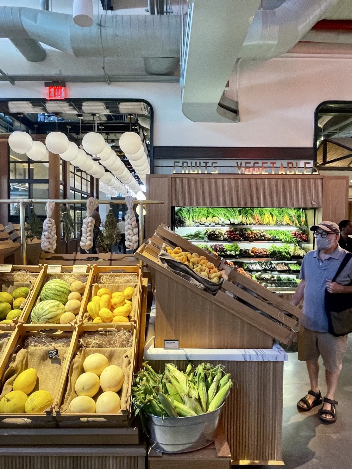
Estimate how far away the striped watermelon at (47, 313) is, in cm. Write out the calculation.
Opposite edges: (31, 311), (64, 311)
Actual size: about 24.9 cm
Apparent size = 64 - 31 = 33 px
Focal length: about 330 px
Distance from the camera = focal length * actual size / apparent size = 330 * 24.9 / 33 = 249.0 cm
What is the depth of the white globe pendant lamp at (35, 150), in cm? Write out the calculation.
Opposite edges: (42, 142), (33, 160)
Actual size: about 27.3 cm
Apparent size = sqrt((42 - 33)^2 + (160 - 142)^2) = 20 px
Distance from the camera = focal length * actual size / apparent size = 330 * 27.3 / 20 = 450.4 cm
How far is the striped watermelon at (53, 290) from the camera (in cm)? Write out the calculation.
Opposite edges: (40, 292), (70, 292)
Actual size: about 24.2 cm
Apparent size = 70 - 40 = 30 px
Distance from the camera = focal length * actual size / apparent size = 330 * 24.2 / 30 = 266.2 cm
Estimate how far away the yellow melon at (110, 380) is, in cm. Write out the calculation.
Opposite edges: (114, 365), (114, 392)
Actual size: about 17.1 cm
Apparent size = 392 - 365 = 27 px
Distance from the camera = focal length * actual size / apparent size = 330 * 17.1 / 27 = 209.0 cm
